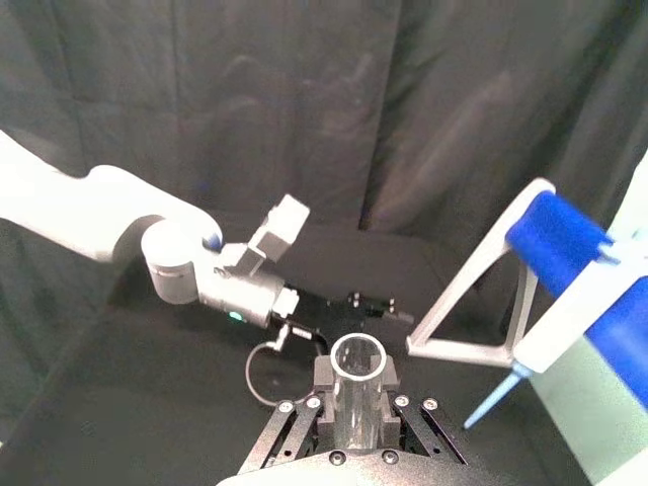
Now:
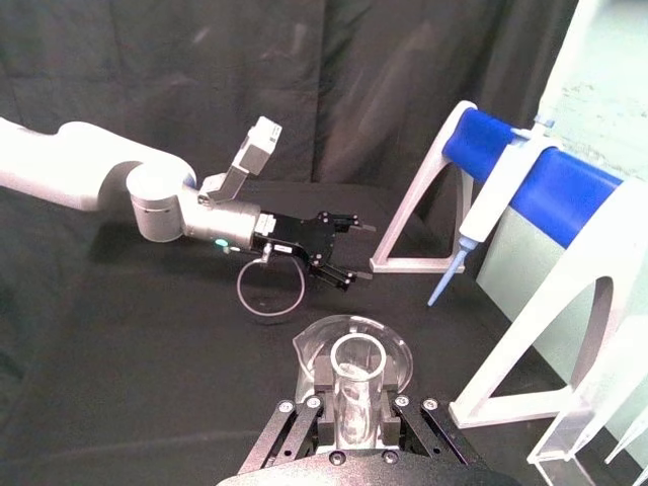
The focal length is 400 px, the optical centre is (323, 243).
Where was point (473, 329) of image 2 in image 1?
[519, 451]
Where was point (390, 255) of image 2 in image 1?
[431, 336]
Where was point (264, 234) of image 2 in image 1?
[283, 315]
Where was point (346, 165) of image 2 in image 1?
[399, 215]
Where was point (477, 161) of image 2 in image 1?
[547, 262]
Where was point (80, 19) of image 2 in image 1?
[144, 50]
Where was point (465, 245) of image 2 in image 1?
[519, 371]
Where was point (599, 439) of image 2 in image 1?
out of view
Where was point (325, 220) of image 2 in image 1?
[355, 303]
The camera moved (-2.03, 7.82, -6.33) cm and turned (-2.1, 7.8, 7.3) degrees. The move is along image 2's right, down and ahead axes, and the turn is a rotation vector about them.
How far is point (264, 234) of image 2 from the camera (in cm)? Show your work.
In image 1: (283, 315)
Lens distortion: small
Without the rotation = (283, 315) rotated by (2.1, -7.8, -7.3) degrees = (236, 309)
Parallax in y = 309 - 234 = 75 px
Pixels from centre = 309 - 243 = 66 px
Depth = (focal length * move down - pixels from centre * move ahead) / parallax = (400 * 7.82 - 66 * (-6.33)) / 75 = (3128 - (-417.78)) / 75 = 3545.78 / 75 = 47.3 cm
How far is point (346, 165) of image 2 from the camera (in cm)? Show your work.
In image 1: (399, 215)
Lens distortion: small
Without the rotation = (399, 215) rotated by (2.1, -7.8, -7.3) degrees = (339, 195)
Parallax in y = 195 - 165 = 30 px
Pixels from centre = 195 - 243 = -48 px
Depth = (focal length * move down - pixels from centre * move ahead) / parallax = (400 * 7.82 - (-48) * (-6.33)) / 30 = (3128 - 303.84) / 30 = 2824.16 / 30 = 94.1 cm
